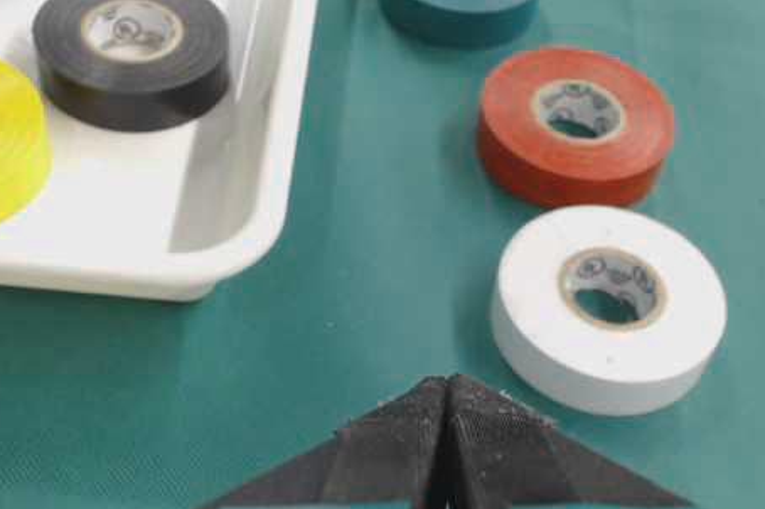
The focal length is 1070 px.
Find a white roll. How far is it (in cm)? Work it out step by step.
Location: (533, 316)
Edges: (501, 258), (707, 362)
Apparent size = √((707 - 501)² + (362 - 258)²) = 231 px
Actual size ≈ 5.8 cm
Depth = focal length × actual size / apparent size = 1070 × 5.8 / 231 = 26.9 cm
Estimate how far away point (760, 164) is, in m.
0.346
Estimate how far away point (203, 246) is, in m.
0.292
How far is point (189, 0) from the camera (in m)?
0.322
